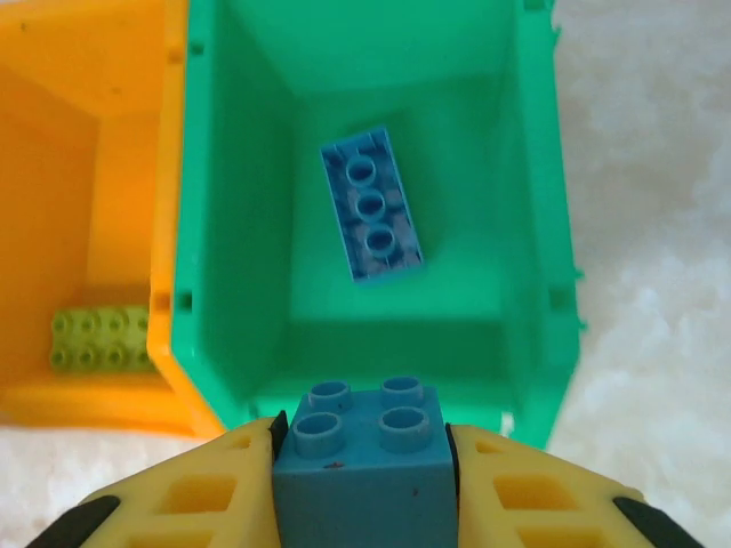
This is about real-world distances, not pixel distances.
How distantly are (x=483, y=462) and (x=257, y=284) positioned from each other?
0.422 feet

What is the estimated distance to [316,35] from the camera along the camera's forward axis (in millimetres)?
186

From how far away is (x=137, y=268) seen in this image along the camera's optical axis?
23.8cm

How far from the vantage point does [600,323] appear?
189 millimetres

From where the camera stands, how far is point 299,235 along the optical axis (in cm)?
21.8

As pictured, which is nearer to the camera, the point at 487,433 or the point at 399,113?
the point at 487,433

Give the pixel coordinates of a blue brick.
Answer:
(363, 485)

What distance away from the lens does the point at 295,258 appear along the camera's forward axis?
8.55 inches

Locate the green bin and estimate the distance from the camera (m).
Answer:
(227, 227), 0.158 m

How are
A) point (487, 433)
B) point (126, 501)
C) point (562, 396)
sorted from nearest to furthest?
point (126, 501)
point (487, 433)
point (562, 396)

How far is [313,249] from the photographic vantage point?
216 millimetres

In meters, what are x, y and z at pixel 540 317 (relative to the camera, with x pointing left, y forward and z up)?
(-0.049, 0.124, -0.011)

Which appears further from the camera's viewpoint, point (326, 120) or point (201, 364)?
point (326, 120)

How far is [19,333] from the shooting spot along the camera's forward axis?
207 mm

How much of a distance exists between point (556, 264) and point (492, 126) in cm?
10.6

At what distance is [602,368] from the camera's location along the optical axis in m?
0.19

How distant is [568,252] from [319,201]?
0.13 m

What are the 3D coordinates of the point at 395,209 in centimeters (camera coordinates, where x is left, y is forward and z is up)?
(-1.3, 19.3, 3.0)

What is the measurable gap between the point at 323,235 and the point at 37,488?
0.684 ft
